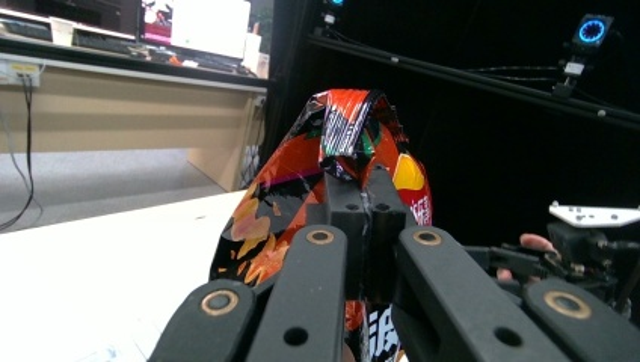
What distance separates the spot at pixel (440, 134) from the red-orange chip bag at (340, 144)? Measure in centimetres. -> 123.0cm.
Identify the one closer to the camera: the spot at pixel (38, 116) or the spot at pixel (397, 293). -> The spot at pixel (397, 293).
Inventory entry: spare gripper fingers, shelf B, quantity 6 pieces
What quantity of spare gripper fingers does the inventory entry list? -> 6 pieces
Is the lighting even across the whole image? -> No, the left side is bright while the right side is very dark.
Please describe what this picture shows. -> A black robotic gripper holds a shiny, colorful snack bag over a white surface, with a desk and screens in the background on the left and a dark area on the right.
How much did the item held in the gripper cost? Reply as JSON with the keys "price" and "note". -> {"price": null, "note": "The price can't be determined from the photo."}
So how far away from us is the spot at pixel (249, 231) in this picture? Measure in centimetres. -> 16.2cm.
depth from camera for the red-orange chip bag at (340, 144)
Measure in centimetres. -> 11.8cm.
